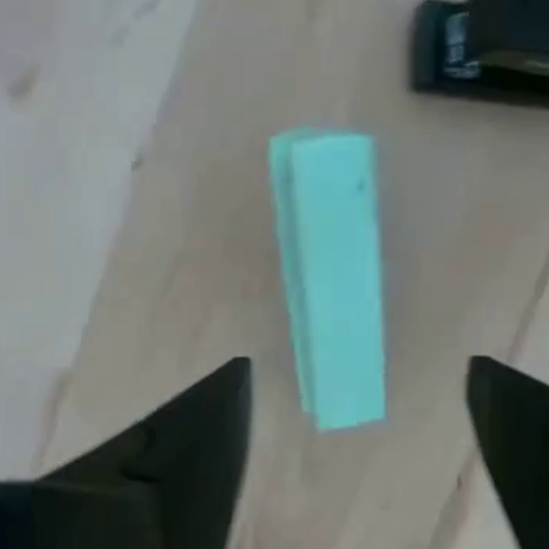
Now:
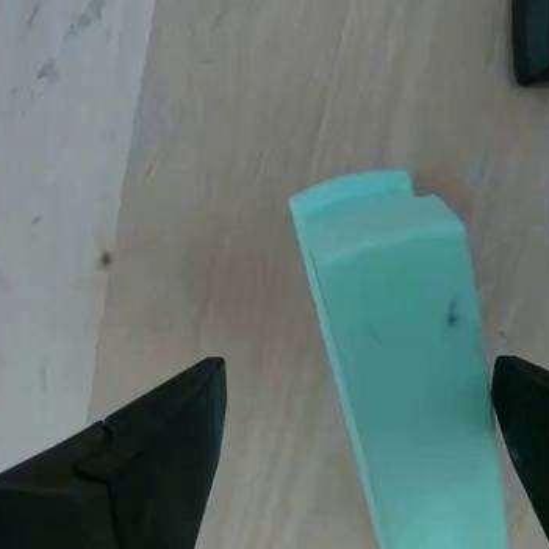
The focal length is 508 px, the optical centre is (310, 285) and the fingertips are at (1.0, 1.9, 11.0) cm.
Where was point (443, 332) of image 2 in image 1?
[354, 194]
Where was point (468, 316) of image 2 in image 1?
[368, 187]
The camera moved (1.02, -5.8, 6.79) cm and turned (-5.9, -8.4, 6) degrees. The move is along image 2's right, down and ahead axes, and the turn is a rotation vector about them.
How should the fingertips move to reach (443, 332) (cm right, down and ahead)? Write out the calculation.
Same point in image 1: (354, 194)
Lens distortion: small
Without the rotation = (354, 194) rotated by (5.9, 8.4, -6) degrees = (419, 128)
Shift in y = 128 - 332 = -204 px
Pixels from centre = 128 - 285 = -157 px
Depth = (focal length · move down - pixels from centre · move ahead) / shift = (508 · (-5.8) - (-157) · 6.79) / (-204) = (-2946.4 - (-1066.03)) / (-204) = -1880.37 / (-204) = 9.2 cm
Right of the camera = (x - centre x) · depth / focal length = (443 - 310) · 9.2 / 508 = 2.4 cm
Down from the camera = (y - centre y) · depth / focal length = (332 - 285) · 9.2 / 508 = 0.9 cm
Offset = (right, down, depth) - fingertips = (2.4, 0.9, 9.2) - (1.0, 1.9, 11.0) = (1.4, -1.0, -1.8) cm
Between the fingers? maybe
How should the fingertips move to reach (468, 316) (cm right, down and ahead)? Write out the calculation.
Same point in image 1: (368, 187)
Lens distortion: small
Without the rotation = (368, 187) rotated by (5.9, 8.4, -6) degrees = (434, 118)
Shift in y = 118 - 316 = -198 px
Pixels from centre = 118 - 285 = -167 px
Depth = (focal length · move down - pixels from centre · move ahead) / shift = (508 · (-5.8) - (-167) · 6.79) / (-198) = (-2946.4 - (-1133.93)) / (-198) = -1812.47 / (-198) = 9.2 cm
Right of the camera = (x - centre x) · depth / focal length = (468 - 310) · 9.2 / 508 = 2.9 cm
Down from the camera = (y - centre y) · depth / focal length = (316 - 285) · 9.2 / 508 = 0.6 cm
Offset = (right, down, depth) - fingertips = (2.9, 0.6, 9.2) - (1.0, 1.9, 11.0) = (1.9, -1.3, -1.8) cm
Between the fingers? no
